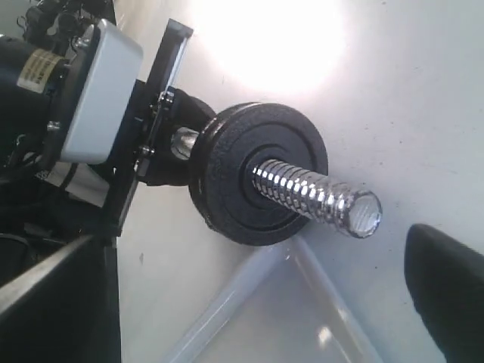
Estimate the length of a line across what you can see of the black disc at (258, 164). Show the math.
Actual size ~ 7.6 cm
Edges: (228, 237), (283, 105)
Size in the image = sqrt((283 - 228)**2 + (237 - 105)**2) = 143 px
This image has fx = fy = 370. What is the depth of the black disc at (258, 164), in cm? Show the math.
Depth = focal length * actual size / size in the image = 370 * 7.6 / 143 = 19.7 cm
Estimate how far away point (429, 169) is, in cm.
19.2
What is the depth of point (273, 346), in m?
0.230
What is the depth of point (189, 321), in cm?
31.1
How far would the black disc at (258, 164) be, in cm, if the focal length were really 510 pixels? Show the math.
Depth = focal length * actual size / size in the image = 510 * 7.6 / 143 = 27.1 cm
